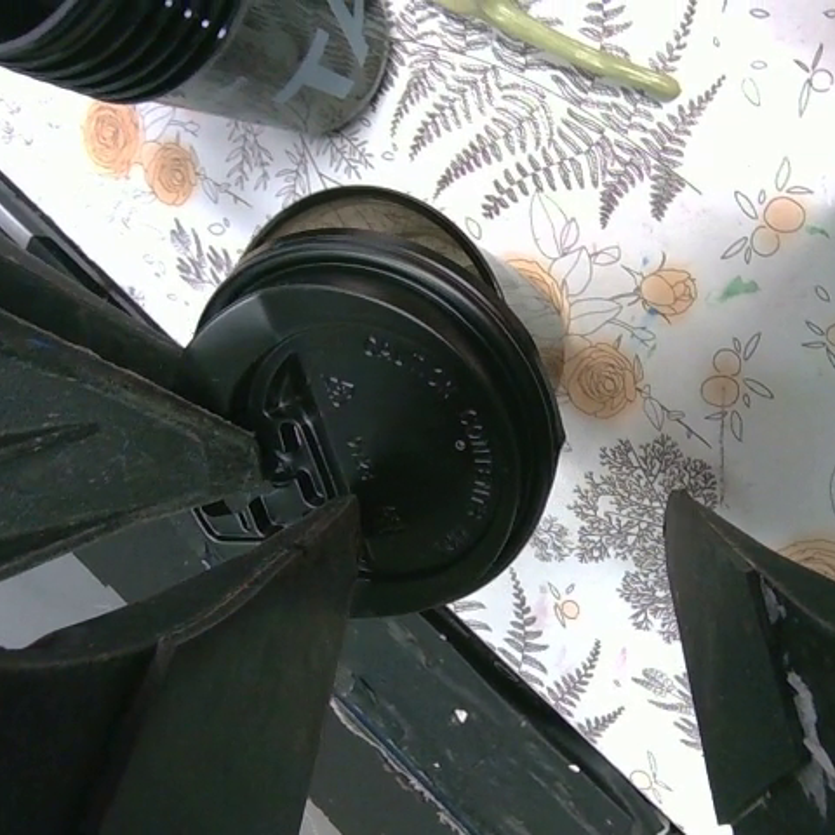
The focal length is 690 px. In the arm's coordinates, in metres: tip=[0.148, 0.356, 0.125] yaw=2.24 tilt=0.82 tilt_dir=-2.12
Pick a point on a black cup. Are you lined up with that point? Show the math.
Black cup: pixel (296, 65)
Where the gripper would land if it went straight down: (512, 513)
Offset right in the picture ~ -0.090 m
Offset up in the picture ~ 0.122 m
Picture right, in the arm's axes = (cos(yaw), sin(yaw)) = (cos(2.24), sin(2.24)) = (-0.620, 0.784)
Picture up, in the arm's axes = (-sin(yaw), cos(yaw)) = (-0.784, -0.620)
Move = offset right * picture right + offset up * picture up = -0.090 * (-0.620, 0.784) + 0.122 * (-0.784, -0.620) = (-0.040, -0.146) m
Target = tip + move = (0.148, 0.356) + (-0.040, -0.146) = (0.108, 0.210) m
Distance to move = sqrt((-0.040)**2 + (-0.146)**2) = 0.151 m
Lined up (within 0.02 m)? 0.151 >= 0.02, so no
